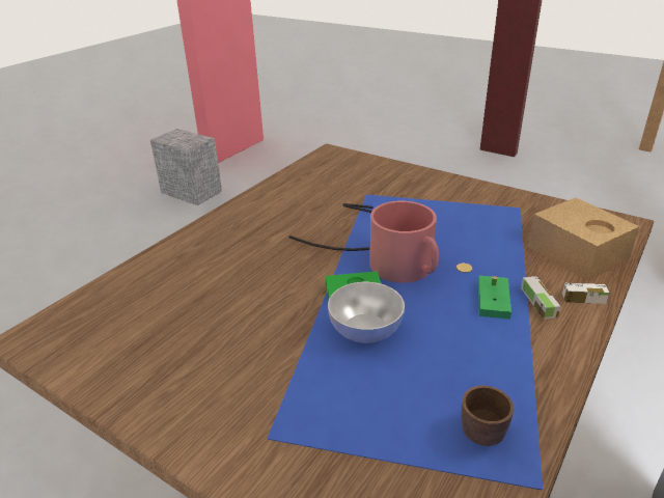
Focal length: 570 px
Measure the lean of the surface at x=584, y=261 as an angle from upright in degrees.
0
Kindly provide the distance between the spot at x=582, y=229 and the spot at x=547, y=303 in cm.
16.1
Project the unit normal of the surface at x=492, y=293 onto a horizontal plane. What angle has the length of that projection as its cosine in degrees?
90
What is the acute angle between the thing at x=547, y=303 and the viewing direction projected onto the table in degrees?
8
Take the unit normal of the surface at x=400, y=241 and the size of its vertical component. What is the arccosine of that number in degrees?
90
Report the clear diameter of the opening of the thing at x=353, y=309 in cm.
9.9
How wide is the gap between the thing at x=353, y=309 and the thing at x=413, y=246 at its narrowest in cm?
6.7
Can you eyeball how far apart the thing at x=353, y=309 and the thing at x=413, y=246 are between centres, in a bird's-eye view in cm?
16.8
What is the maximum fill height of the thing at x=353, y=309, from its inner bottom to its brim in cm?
4.1
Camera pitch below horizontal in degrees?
33
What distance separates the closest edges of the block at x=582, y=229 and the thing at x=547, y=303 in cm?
8.1
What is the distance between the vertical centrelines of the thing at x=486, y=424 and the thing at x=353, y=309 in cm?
21.3
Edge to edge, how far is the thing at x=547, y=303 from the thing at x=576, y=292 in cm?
2.8
